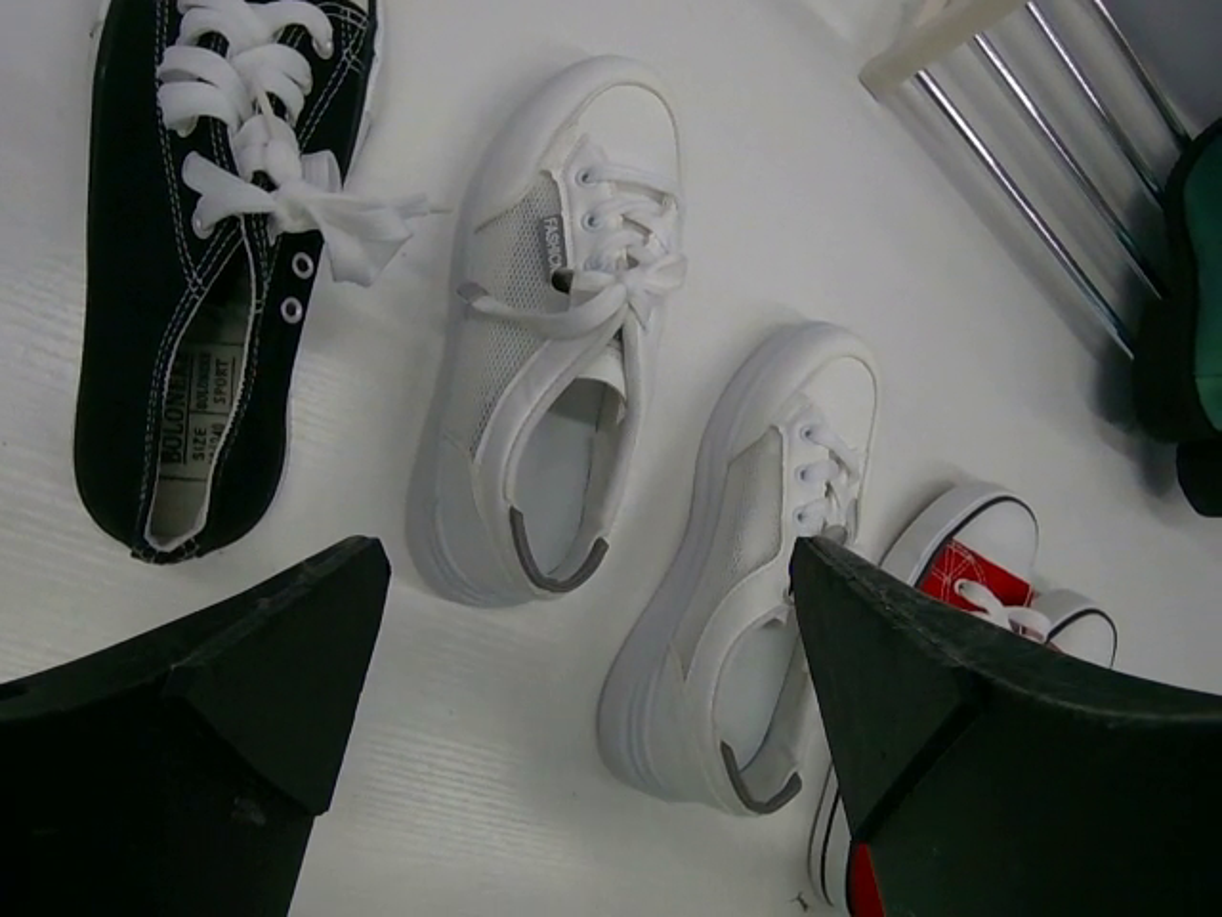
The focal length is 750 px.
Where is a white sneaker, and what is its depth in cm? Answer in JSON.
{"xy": [707, 707], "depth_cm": 29.1}
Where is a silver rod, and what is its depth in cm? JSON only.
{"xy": [923, 77], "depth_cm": 42.0}
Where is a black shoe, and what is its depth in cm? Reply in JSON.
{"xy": [205, 256], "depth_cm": 21.4}
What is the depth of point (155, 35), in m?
0.234
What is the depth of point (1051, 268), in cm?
50.4
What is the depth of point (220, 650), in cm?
8.9
